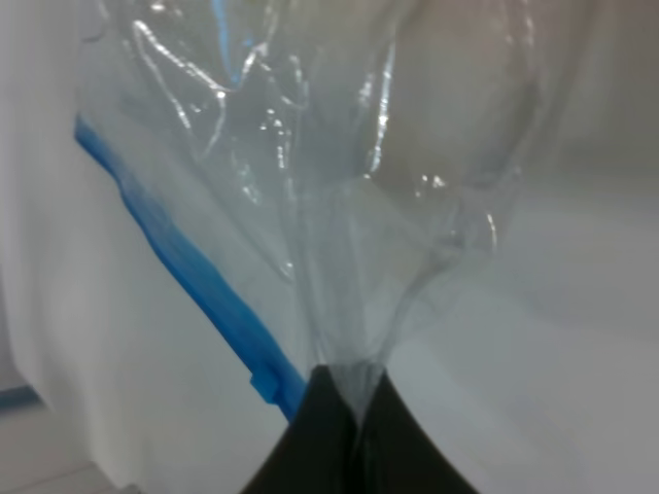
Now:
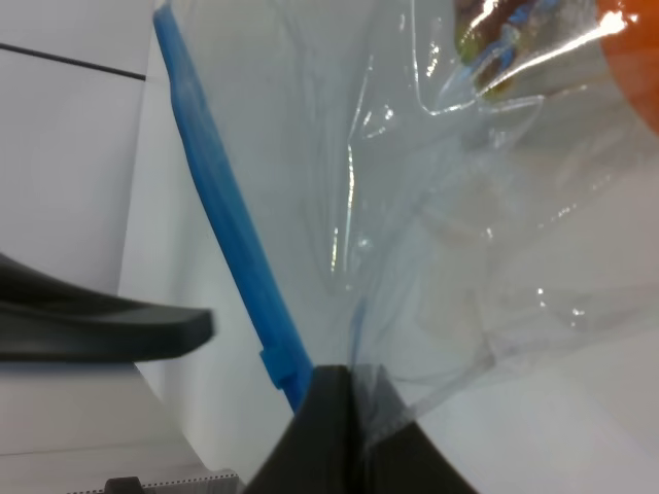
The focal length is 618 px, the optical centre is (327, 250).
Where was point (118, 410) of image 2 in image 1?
[33, 444]
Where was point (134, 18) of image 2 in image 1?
out of view
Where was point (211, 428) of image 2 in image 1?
[110, 447]
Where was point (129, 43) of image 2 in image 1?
out of view
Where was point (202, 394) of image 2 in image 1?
[95, 414]
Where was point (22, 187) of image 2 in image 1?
out of view
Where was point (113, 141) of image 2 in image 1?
out of view
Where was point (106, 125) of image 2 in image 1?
out of view
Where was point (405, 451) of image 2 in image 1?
on the gripper
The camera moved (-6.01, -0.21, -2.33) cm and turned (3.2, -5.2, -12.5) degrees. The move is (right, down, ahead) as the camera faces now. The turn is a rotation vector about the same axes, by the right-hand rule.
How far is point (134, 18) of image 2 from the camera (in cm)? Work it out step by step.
Same point in image 1: out of view, so can't triangulate
Depth ≈ 74.7 cm
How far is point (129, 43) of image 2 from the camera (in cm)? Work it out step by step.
Same point in image 1: out of view, so can't triangulate
Depth ≈ 75.2 cm
